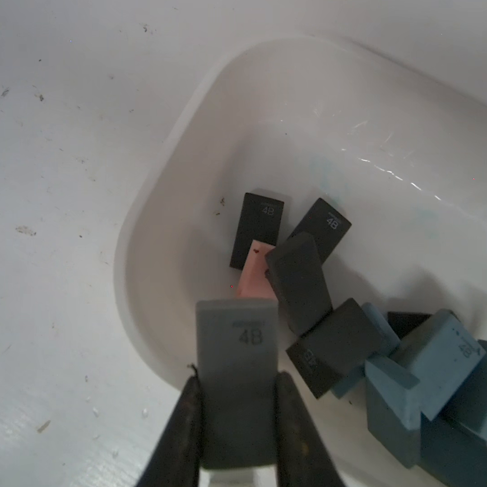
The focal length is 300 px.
1. Toward the white storage box @ (x=141, y=232): does the grey eraser go closer to the camera or farther from the camera?
Farther.
2. To head to the white storage box @ (x=141, y=232), should the grey eraser move down or up in the image?
Up.
3. In this wrist-camera shot, is the grey eraser to the right or the left of the white storage box @ (x=141, y=232)?
Right.
4. Would the robot find the grey eraser narrow enough for its fingers, which open to 10 millimetres? Return a boolean.
False
